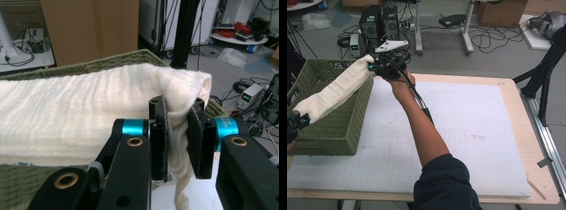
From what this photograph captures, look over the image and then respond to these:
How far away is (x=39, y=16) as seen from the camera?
2166 millimetres

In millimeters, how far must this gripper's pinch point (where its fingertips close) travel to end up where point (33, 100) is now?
116

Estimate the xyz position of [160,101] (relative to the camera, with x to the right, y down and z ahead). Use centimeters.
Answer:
(1.1, -0.2, 9.6)

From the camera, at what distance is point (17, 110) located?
0.507 ft

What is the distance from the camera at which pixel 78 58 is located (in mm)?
1747

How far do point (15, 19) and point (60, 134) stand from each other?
2518 mm

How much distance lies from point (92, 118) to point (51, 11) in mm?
1598

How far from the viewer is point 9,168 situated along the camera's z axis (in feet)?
1.098

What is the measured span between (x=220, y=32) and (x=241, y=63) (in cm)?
58.2

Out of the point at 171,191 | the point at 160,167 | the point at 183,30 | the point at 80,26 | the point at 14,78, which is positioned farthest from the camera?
the point at 80,26

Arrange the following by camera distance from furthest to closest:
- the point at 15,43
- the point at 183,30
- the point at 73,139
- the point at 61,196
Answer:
the point at 15,43, the point at 183,30, the point at 73,139, the point at 61,196

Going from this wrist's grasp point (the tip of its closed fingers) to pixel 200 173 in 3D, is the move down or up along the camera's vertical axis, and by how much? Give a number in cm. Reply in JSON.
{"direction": "down", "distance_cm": 2.3}

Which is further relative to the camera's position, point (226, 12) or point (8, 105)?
point (226, 12)

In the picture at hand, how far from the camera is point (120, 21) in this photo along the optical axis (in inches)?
65.44

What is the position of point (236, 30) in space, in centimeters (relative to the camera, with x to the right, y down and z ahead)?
(129.2, -98.0, 240.5)

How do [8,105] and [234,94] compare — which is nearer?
[8,105]

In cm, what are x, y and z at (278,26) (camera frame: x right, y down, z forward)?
(193.3, -108.7, 246.2)

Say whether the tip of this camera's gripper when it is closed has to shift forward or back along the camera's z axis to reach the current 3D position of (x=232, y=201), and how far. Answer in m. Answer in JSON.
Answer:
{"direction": "back", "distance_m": 0.049}

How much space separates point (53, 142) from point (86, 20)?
1633mm

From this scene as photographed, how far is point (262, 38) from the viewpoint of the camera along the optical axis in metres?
2.424

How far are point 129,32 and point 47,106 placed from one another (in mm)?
1747

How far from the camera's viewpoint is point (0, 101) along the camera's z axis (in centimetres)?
17.1

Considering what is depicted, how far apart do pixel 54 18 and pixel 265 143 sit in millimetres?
1763

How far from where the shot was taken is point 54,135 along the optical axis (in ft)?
0.416

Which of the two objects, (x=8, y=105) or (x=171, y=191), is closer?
(x=8, y=105)

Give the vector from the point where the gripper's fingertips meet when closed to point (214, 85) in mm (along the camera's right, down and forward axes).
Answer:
(720, -198, 1684)

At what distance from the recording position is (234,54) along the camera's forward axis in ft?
7.290
